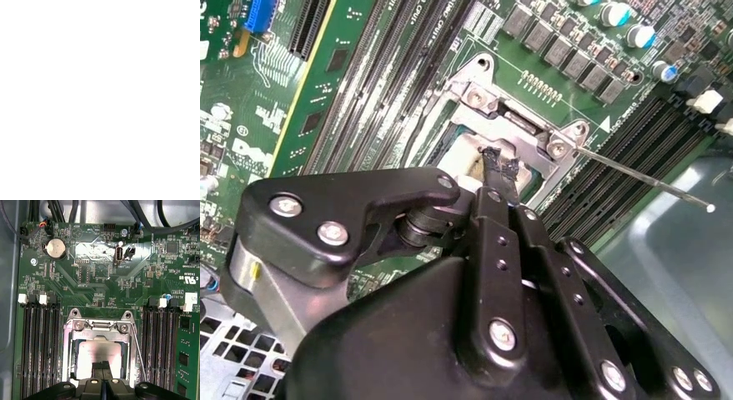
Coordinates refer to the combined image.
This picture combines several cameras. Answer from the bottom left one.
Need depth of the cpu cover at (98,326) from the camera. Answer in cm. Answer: Looking through the camera, the cpu cover at (98,326) is about 16.8cm away.
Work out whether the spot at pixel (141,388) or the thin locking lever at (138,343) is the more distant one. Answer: From the camera's viewpoint, the farther of the spot at pixel (141,388) and the thin locking lever at (138,343) is the thin locking lever at (138,343).
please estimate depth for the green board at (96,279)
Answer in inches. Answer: The z-distance from the camera to the green board at (96,279) is 6.9in.
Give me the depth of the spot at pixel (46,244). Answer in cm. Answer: The distance from the camera to the spot at pixel (46,244) is 16.9cm.
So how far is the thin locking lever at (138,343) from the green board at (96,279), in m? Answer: The segment joining the thin locking lever at (138,343) and the green board at (96,279) has a length of 0.079m.
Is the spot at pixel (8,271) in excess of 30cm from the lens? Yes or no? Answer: No.
